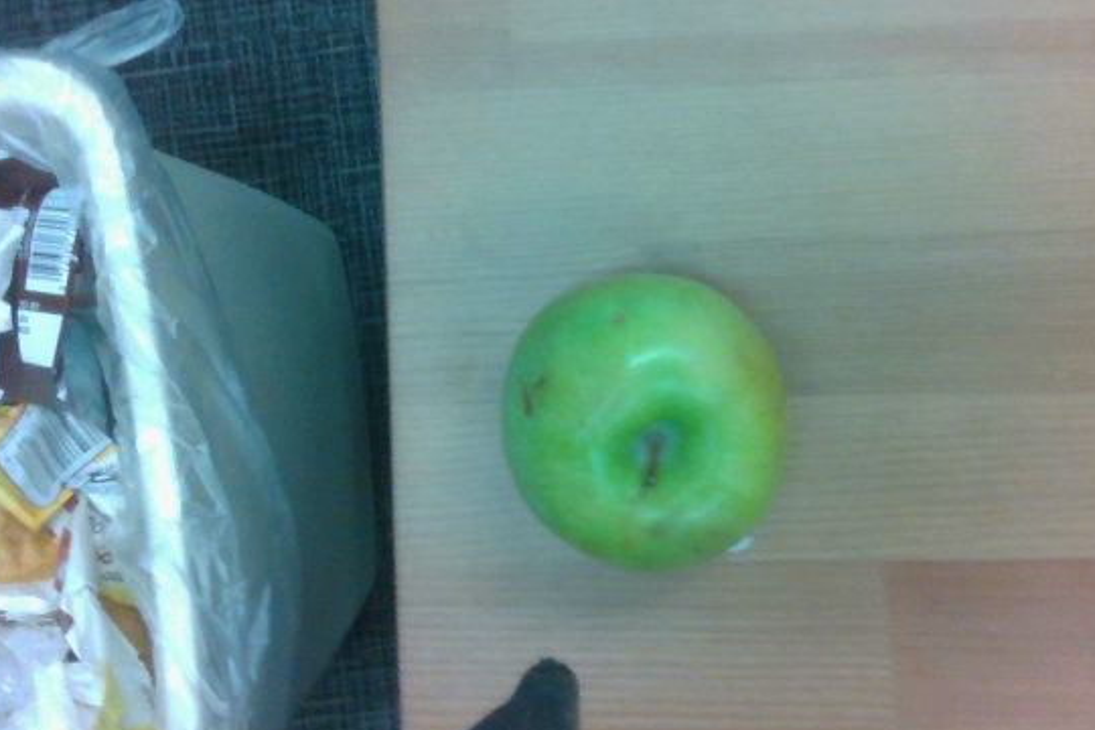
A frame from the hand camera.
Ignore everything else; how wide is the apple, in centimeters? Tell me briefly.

The width of the apple is 6.6 centimetres.

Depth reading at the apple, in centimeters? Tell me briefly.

Looking through the camera, the apple is about 28.0 centimetres away.

